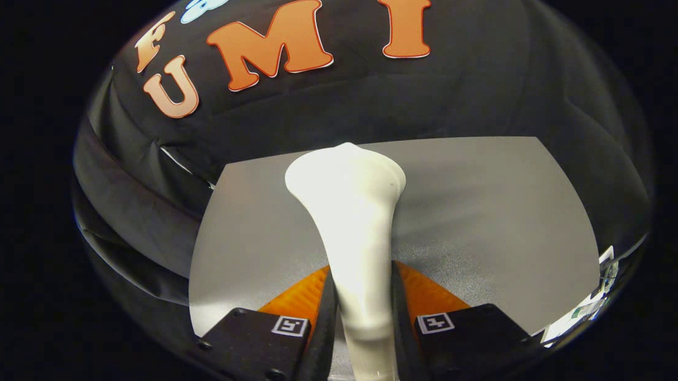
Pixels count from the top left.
> Give an estimate of the distance between pixel 481,241 and the grey worktop seen at 487,216.
1. 16 millimeters
2. 31 millimeters
3. 60 millimeters
4. 8 millimeters
2.
> what depth is pixel 481,241 at
1. 102 millimeters
2. 145 millimeters
3. 206 millimeters
4. 293 millimeters
2.
> camera to the grey worktop seen at 487,216 distance pls
1. 87 millimeters
2. 282 millimeters
3. 157 millimeters
3.
> How far back from the lens is pixel 301,142?
1. 1509 millimeters
2. 826 millimeters
2.
> I'd like the distance from the camera to pixel 438,96.
1. 1275 millimeters
2. 2353 millimeters
3. 690 millimeters
3.
